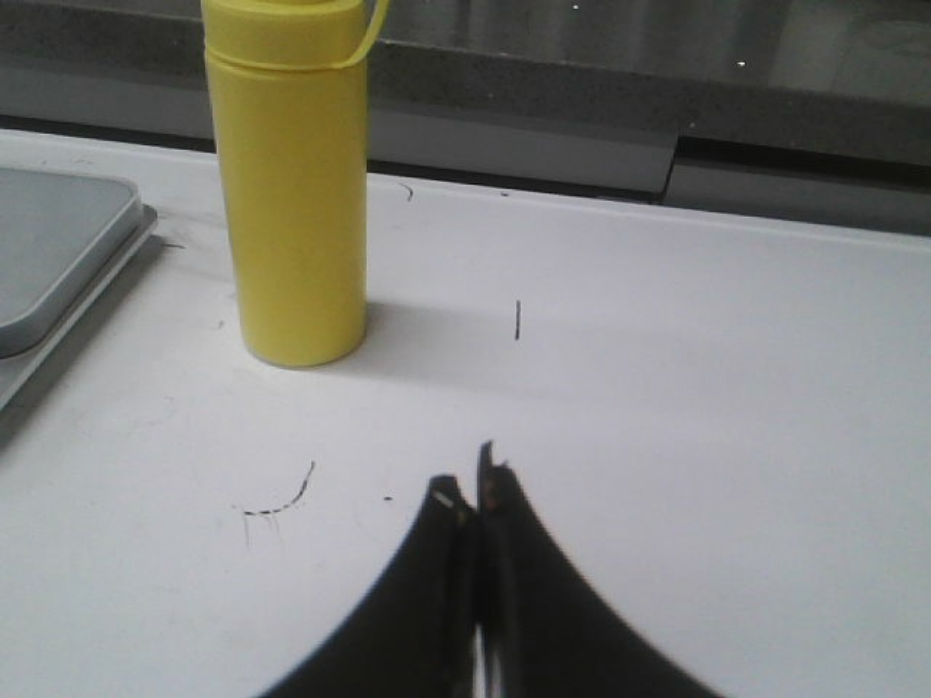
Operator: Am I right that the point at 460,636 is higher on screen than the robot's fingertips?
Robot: No
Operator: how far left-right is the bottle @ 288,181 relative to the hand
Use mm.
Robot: Left by 73 millimeters
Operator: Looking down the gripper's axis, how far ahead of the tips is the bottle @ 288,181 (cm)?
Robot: About 19.0 centimeters
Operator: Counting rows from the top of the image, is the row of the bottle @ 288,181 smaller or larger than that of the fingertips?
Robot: Smaller
